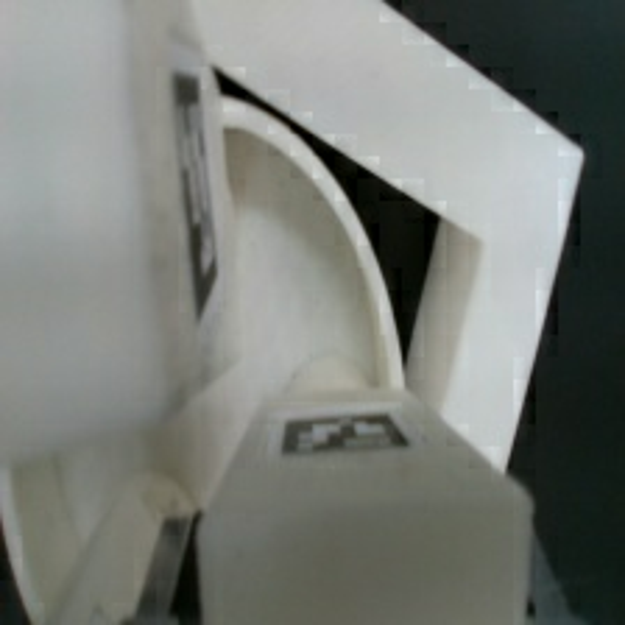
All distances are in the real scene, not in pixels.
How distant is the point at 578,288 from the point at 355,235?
8.5cm

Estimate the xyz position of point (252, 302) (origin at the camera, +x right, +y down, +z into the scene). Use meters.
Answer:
(-0.018, -0.001, 0.125)

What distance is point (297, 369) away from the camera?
12.8 centimetres

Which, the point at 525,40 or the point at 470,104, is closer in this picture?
the point at 470,104

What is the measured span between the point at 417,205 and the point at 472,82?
0.034 m

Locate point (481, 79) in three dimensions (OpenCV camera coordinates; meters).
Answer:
(0.038, -0.030, 0.103)

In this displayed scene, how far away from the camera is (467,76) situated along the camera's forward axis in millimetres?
102

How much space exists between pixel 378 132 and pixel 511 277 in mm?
40

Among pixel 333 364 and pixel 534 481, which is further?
pixel 534 481

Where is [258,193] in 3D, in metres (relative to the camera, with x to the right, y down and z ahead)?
(-0.016, -0.017, 0.120)

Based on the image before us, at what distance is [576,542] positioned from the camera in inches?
6.12

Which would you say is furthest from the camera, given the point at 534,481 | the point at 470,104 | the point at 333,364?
the point at 534,481

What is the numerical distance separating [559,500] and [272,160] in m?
0.118

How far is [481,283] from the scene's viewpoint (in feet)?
0.357

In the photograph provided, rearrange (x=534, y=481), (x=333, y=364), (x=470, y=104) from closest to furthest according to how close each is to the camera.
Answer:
(x=470, y=104), (x=333, y=364), (x=534, y=481)

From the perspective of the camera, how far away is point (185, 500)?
130 millimetres

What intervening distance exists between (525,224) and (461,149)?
0.065ft

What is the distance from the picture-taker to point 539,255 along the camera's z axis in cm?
10.9

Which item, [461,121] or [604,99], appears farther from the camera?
[604,99]

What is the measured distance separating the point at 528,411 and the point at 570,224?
0.119ft

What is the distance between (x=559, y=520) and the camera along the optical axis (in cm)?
15.3

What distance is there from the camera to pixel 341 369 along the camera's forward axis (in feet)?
0.408

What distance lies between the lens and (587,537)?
15.5cm
